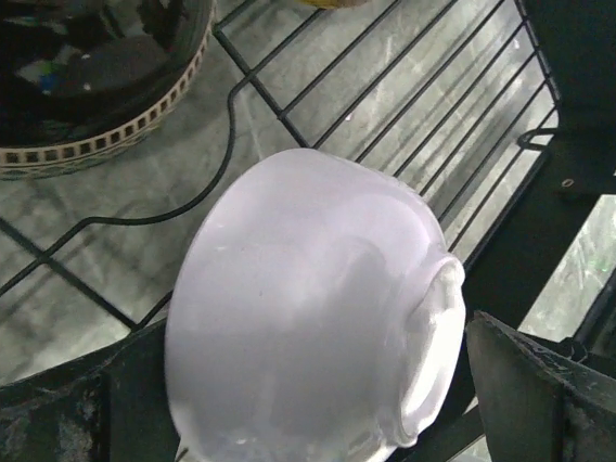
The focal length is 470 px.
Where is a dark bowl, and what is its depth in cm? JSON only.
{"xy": [37, 87], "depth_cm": 9.7}
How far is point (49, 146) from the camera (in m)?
0.107
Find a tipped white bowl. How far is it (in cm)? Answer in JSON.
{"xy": [312, 271], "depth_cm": 10.4}
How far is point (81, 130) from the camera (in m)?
0.109
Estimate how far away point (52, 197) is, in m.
0.155
